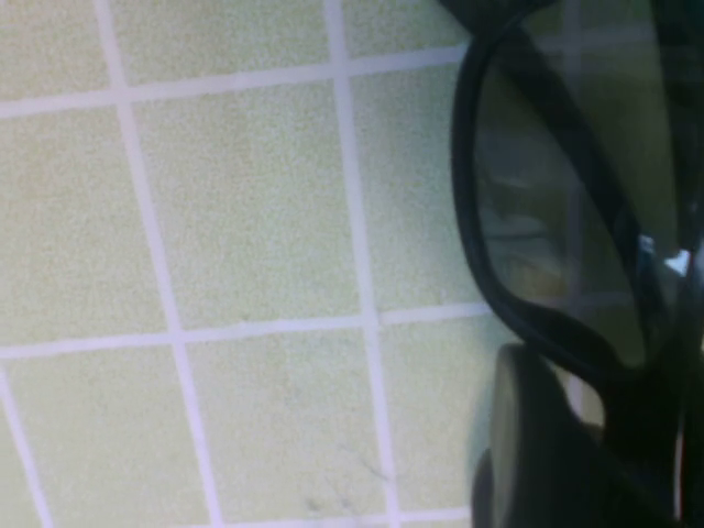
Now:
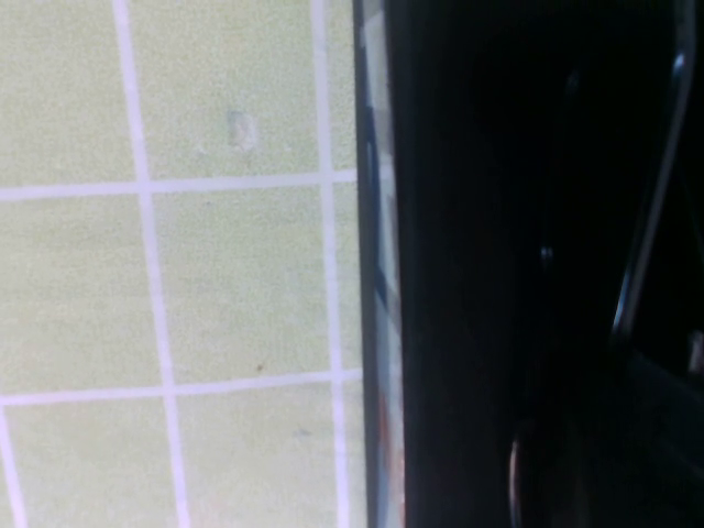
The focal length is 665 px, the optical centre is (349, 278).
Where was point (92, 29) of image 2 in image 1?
out of view
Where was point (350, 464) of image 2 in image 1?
out of view
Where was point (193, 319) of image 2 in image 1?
out of view
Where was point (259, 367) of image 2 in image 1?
out of view
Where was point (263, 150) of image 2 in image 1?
out of view
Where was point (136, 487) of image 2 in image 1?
out of view
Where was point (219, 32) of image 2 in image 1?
out of view
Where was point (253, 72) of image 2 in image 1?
out of view
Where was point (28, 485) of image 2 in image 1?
out of view
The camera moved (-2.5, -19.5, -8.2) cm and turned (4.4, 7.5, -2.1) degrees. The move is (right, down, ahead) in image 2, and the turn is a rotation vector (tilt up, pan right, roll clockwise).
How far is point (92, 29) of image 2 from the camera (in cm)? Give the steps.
Same point in image 1: out of view, so can't triangulate
Depth by eye ≈ 14.2 cm
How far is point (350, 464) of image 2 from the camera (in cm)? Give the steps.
Same point in image 1: out of view, so can't triangulate
Depth by eye ≈ 17.3 cm
